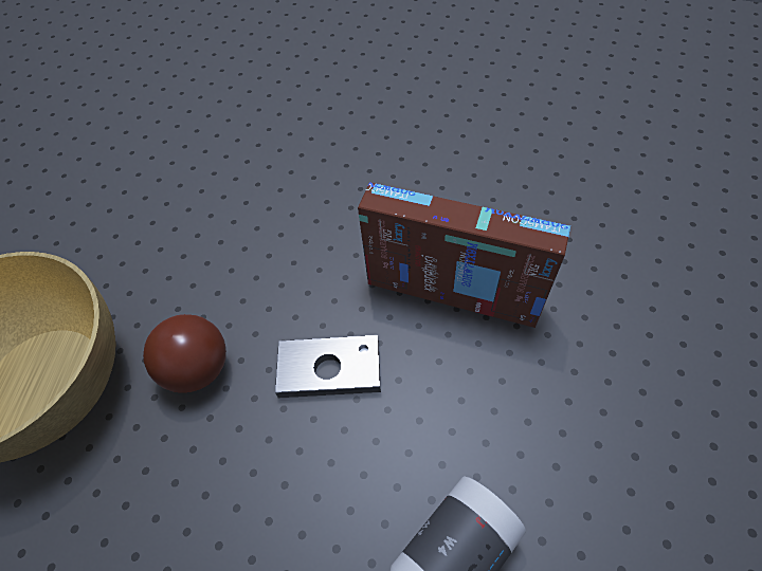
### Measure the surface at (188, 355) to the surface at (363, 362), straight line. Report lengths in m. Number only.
0.123

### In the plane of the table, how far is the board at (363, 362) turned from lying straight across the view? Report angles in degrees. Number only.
2

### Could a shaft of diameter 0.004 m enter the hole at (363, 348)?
Yes

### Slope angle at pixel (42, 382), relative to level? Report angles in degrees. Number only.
0

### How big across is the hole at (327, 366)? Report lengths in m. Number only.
0.021

